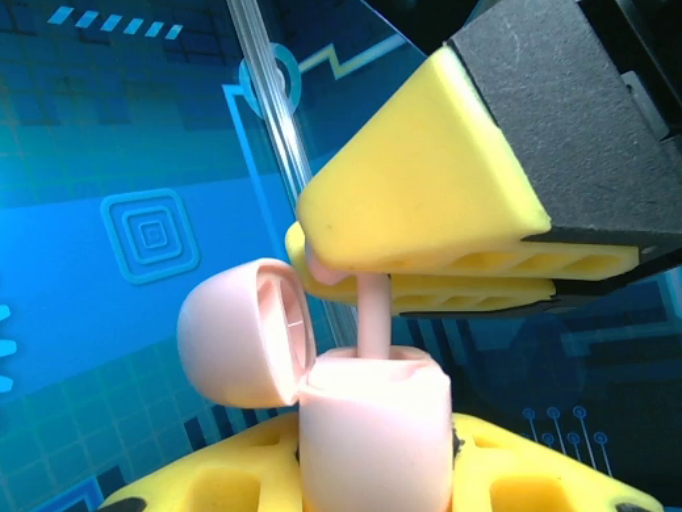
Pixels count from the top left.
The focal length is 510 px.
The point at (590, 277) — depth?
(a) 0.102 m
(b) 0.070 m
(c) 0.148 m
a
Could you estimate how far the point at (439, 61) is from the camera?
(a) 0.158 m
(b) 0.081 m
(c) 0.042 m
b
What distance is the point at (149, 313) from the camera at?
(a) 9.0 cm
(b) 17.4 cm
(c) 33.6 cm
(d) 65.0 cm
d
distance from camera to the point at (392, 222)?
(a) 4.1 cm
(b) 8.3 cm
b
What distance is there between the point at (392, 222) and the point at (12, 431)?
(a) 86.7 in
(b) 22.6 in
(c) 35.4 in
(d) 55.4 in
b
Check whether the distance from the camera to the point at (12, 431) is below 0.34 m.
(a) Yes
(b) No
b
